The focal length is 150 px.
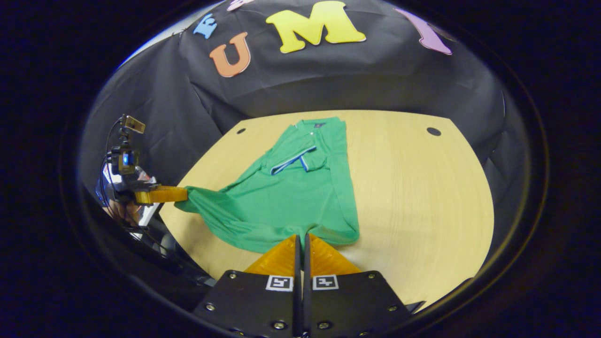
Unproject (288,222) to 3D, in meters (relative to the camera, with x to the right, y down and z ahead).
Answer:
(-0.022, 0.105, 0.266)

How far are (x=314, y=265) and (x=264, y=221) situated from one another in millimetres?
213

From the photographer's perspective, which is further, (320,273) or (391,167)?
(391,167)

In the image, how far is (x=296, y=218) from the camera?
26.8 centimetres

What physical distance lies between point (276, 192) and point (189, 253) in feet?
1.01

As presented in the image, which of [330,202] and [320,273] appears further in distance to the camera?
[330,202]

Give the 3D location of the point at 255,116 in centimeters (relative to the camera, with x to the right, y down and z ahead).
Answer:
(-25.2, -35.7, 75.7)

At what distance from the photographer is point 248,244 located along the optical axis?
0.24 metres

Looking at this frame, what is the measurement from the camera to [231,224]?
262mm

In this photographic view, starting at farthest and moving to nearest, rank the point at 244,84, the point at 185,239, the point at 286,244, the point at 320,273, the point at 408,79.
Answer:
1. the point at 244,84
2. the point at 408,79
3. the point at 185,239
4. the point at 286,244
5. the point at 320,273

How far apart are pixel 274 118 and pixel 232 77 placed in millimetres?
356

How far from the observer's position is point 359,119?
0.47m

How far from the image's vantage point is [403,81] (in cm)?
34.0

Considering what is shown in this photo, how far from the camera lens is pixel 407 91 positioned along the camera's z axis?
365 millimetres

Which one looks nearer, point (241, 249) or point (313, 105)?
point (241, 249)

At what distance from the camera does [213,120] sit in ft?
2.60

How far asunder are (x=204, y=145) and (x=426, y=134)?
116.0cm

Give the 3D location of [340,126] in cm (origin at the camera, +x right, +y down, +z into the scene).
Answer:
(12.8, -17.1, 45.2)

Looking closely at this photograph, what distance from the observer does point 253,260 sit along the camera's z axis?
0.22 metres

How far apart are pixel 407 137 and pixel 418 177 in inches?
6.65

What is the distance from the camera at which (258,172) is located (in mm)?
389

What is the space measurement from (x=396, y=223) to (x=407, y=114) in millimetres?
495

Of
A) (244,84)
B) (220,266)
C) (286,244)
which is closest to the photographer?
(286,244)
